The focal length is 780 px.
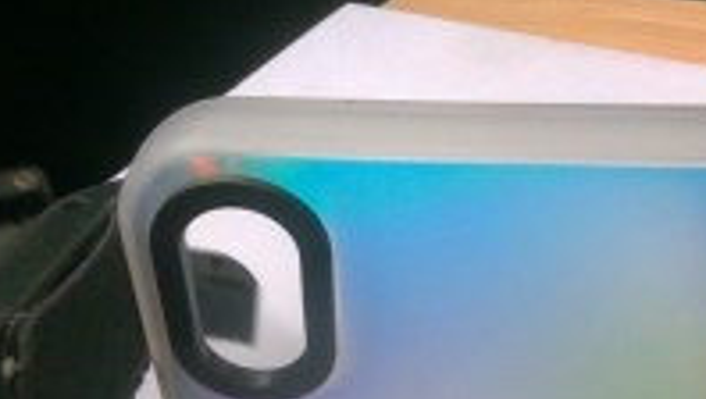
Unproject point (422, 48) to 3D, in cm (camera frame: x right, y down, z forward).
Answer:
(4.8, -10.5, 53.2)

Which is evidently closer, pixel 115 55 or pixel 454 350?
pixel 454 350

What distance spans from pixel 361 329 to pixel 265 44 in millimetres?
1307

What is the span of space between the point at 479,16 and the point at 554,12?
0.056 meters

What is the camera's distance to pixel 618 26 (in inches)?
20.01

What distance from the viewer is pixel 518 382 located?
8.2cm

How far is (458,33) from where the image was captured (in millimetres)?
535

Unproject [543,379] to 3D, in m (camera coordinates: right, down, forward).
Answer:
(0.020, 0.019, 0.082)

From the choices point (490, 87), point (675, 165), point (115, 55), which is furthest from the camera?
point (115, 55)

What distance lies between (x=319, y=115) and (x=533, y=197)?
0.021m

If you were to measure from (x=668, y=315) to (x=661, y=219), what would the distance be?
12 millimetres

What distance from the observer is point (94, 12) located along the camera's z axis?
3.480 feet

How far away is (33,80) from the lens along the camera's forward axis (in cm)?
101.0

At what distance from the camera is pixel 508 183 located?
0.070m

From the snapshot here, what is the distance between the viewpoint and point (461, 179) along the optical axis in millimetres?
70

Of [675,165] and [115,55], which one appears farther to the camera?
[115,55]

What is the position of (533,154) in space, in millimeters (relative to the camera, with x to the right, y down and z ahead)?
(16, -4, 68)

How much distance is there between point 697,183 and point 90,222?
61mm

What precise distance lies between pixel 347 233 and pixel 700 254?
3.3 cm

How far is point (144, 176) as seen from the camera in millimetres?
73

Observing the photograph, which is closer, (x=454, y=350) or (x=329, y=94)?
(x=454, y=350)

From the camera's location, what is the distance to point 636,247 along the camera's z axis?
0.237ft

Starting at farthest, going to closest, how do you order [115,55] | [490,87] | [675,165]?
[115,55], [490,87], [675,165]
